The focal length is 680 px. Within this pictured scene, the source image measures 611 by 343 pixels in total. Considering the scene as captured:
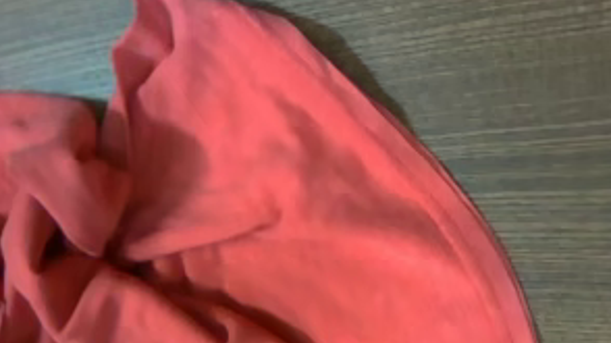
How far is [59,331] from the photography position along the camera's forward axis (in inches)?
13.61

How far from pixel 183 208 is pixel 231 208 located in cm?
2.6

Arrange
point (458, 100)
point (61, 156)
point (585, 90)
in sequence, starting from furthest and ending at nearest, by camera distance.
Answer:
1. point (61, 156)
2. point (458, 100)
3. point (585, 90)

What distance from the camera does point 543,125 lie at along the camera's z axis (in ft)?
0.863

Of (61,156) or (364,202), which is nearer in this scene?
(364,202)

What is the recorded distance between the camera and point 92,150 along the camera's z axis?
0.349m

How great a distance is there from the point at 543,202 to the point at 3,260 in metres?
0.283

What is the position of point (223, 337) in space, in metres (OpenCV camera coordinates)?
(-0.039, 0.080, 0.323)

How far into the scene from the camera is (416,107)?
28.6 cm

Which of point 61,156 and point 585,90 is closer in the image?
point 585,90

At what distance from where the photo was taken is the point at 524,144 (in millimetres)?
266

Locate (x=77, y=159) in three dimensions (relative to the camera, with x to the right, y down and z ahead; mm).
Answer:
(-109, -5, 337)

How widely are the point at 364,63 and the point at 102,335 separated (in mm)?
188

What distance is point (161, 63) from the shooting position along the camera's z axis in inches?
13.32

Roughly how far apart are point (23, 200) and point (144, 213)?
61mm

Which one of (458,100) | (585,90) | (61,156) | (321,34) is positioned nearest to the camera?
(585,90)

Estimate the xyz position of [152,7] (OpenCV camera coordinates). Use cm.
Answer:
(-7.1, -7.7, 33.4)

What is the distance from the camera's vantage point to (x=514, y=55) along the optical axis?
26.7cm

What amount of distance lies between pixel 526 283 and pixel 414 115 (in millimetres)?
84

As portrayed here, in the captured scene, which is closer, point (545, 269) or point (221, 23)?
point (545, 269)

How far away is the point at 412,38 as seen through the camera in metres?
0.286

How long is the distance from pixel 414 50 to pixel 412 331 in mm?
120

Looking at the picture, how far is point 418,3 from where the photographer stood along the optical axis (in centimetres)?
28.4
